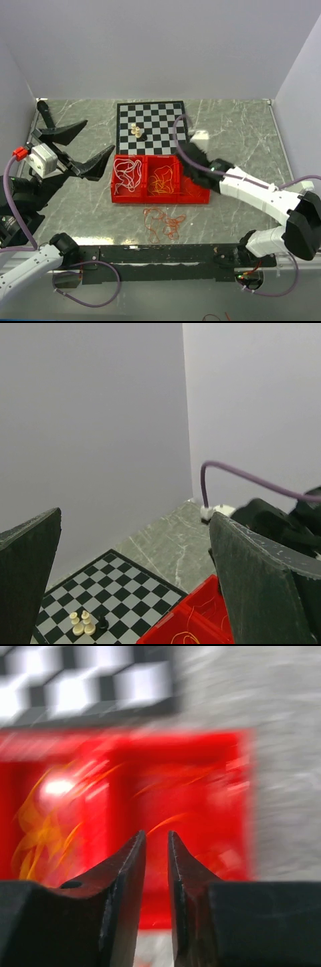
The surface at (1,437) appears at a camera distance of 58.3 cm.
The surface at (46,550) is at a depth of 12.5 cm.
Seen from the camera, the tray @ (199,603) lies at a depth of 60.2 cm.
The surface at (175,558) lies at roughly 81.0 cm from the camera.
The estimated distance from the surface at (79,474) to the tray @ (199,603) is 46.6 cm.
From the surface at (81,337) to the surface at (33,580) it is 71.0 cm.
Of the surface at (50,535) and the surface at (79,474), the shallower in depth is the surface at (50,535).
